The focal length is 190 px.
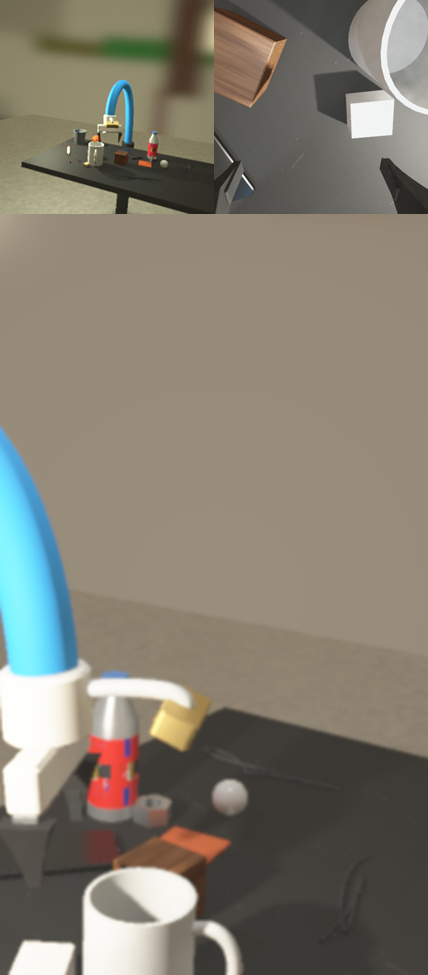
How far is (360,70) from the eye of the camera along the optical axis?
207 mm

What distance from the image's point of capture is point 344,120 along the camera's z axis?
23.0 centimetres

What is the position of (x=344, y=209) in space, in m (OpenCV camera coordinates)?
(0.036, 0.158, 0.289)

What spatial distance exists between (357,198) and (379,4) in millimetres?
259

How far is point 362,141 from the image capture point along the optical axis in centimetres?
24.3

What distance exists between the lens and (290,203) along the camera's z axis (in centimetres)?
28.3

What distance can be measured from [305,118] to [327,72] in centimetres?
6.2

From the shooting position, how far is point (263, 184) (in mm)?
267

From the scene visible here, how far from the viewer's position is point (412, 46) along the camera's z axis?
0.20 metres

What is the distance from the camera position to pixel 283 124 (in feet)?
0.76

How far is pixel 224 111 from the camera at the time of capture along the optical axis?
0.22m

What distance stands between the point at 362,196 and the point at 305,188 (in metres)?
0.09

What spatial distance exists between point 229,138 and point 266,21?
15.1 centimetres

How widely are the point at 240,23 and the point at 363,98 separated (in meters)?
0.13

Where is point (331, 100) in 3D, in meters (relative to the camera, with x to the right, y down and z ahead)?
(0.012, -0.007, 0.220)

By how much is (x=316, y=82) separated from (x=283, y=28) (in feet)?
0.22

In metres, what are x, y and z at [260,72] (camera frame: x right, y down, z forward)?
(-0.048, -0.027, 0.146)

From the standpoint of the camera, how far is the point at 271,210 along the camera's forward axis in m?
0.29
